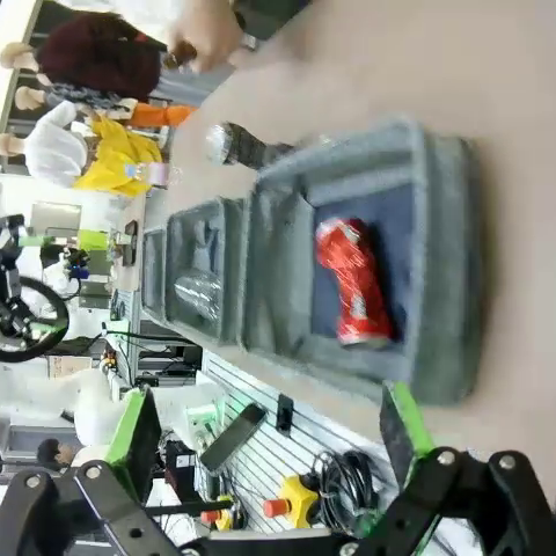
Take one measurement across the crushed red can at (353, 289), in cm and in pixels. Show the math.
Physical span ≈ 12.7 cm
Edge pixels: (336, 218), (367, 343)
Apparent span = √((367 − 336)² + (343 − 218)²) = 129 px
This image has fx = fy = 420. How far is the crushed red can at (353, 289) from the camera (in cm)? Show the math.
Distance = focal length × physical span ÷ apparent span = 420 × 12.7 ÷ 129 = 41.3 cm
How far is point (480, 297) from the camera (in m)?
0.299
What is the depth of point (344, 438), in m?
0.661
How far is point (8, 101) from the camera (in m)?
3.789
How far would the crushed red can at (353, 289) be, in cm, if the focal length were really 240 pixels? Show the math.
Distance = focal length × physical span ÷ apparent span = 240 × 12.7 ÷ 129 = 23.6 cm
